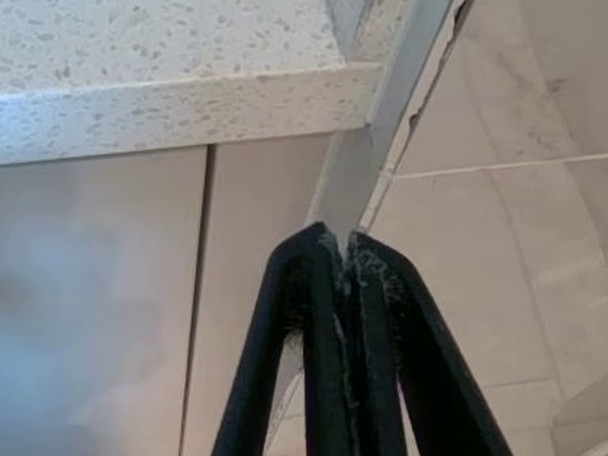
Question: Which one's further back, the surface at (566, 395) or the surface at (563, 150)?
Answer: The surface at (566, 395)

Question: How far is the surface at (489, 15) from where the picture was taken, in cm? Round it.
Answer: Approx. 28 cm

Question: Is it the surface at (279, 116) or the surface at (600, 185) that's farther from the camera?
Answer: The surface at (600, 185)

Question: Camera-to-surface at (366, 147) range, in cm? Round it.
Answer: Approx. 37 cm

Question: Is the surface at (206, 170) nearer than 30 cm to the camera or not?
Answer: No

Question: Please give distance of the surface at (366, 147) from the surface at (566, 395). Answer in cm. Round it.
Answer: Approx. 45 cm

